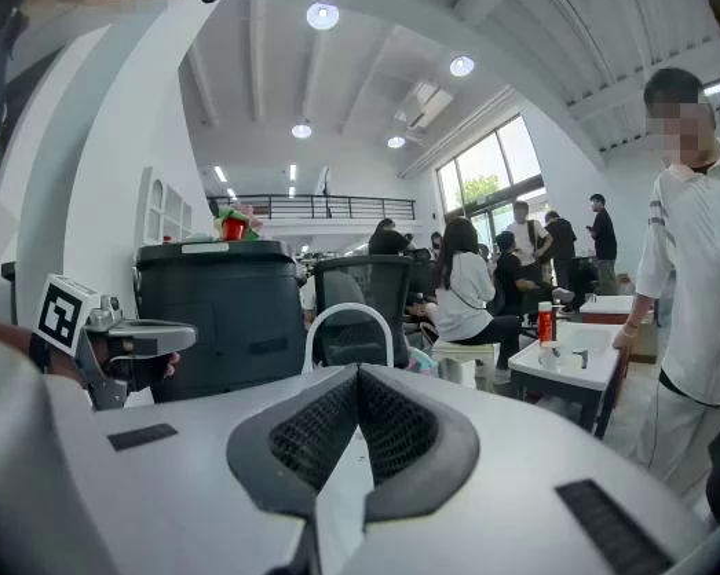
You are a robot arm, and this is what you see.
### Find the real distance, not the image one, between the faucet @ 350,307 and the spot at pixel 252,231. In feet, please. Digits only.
1.3

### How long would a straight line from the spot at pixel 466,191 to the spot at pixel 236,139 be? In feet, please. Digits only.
22.4

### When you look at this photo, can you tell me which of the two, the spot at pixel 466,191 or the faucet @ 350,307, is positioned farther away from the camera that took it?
spot at pixel 466,191

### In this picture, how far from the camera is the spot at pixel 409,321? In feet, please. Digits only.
7.4

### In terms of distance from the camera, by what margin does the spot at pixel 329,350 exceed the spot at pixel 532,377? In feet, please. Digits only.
1.0

